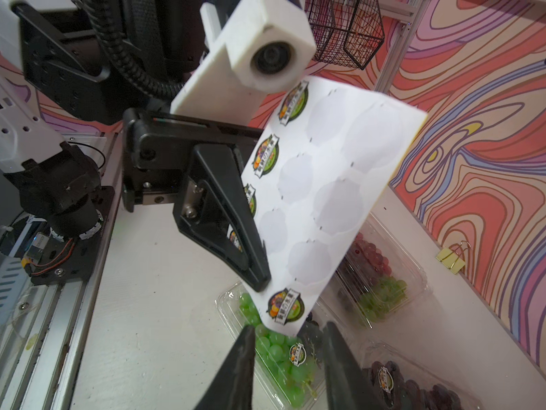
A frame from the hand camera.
Q: How much farther forward along the gripper's axis is the sticker seen at <285, 303> than the fingertips? In mm, please. No need to be exact. Leave out the unit.
A: 24
Q: Measure the sideways offset of the sticker seen at <285, 303> from the jaws. In mm, please. No need to be exact. Leave out the unit. Positive means right.
A: -4
